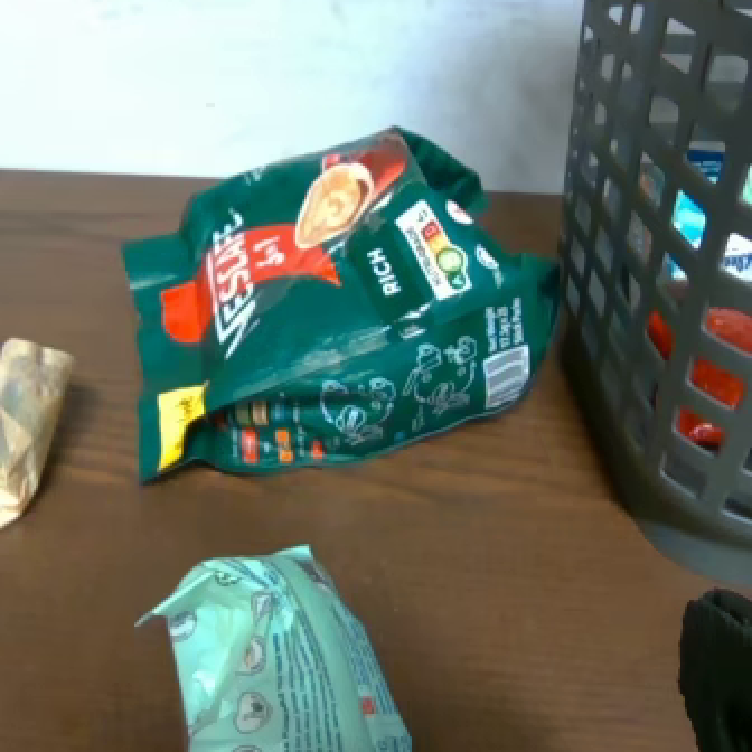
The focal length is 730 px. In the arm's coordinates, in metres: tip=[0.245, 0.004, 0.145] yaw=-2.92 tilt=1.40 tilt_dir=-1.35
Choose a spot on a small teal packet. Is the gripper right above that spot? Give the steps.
Small teal packet: at (289, 708)
Where the gripper would land: below the picture
Gap right in the picture ≈ -0.006 m
Gap up in the picture ≈ 0.050 m
Picture right, in the arm's axes = (cos(yaw), sin(yaw)) = (cos(-2.92), sin(-2.92)) = (-0.976, -0.220)
Picture up, in the arm's axes = (-sin(yaw), cos(yaw)) = (0.220, -0.976)
Move = gap right * picture right + gap up * picture up = -0.006 * (-0.976, -0.220) + 0.050 * (0.220, -0.976) = (0.017, -0.047) m
Goal = tip + move = (0.245, 0.004) + (0.017, -0.047) = (0.262, -0.043) m
Length of the move = sqrt(0.017^2 + (-0.047)^2) = 0.050 m
Lined up (within 0.02 m)? 0.050 >= 0.02, so no
